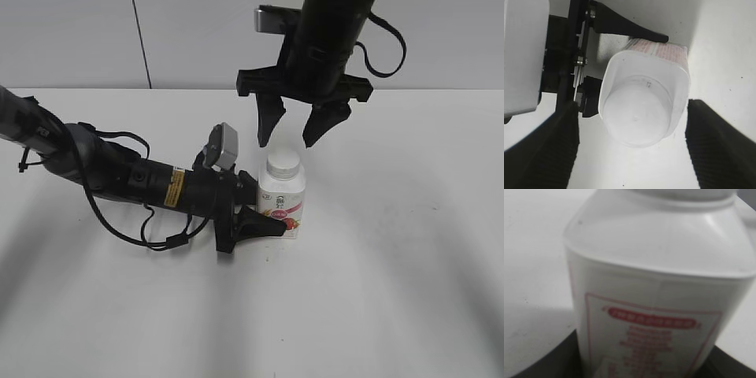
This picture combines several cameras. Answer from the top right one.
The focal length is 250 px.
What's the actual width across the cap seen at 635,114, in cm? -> 3.7 centimeters.
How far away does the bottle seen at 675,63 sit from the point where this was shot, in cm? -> 15.8 centimeters.
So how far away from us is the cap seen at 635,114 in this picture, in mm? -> 135 millimeters.
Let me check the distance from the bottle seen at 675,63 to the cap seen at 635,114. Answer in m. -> 0.044 meters.
